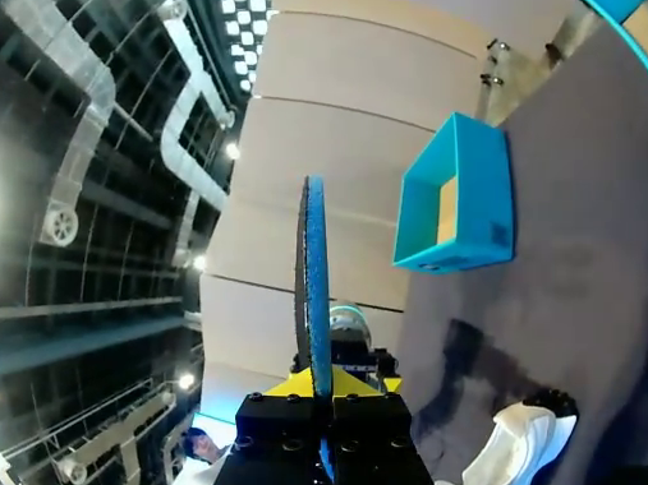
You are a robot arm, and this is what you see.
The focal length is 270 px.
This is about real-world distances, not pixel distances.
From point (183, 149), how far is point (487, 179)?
Best guess: 5.6 metres.
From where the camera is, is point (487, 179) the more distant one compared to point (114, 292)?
no
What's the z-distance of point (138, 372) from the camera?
Around 4.1 metres.
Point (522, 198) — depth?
0.4 metres.
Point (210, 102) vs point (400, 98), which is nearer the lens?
I'd say point (400, 98).
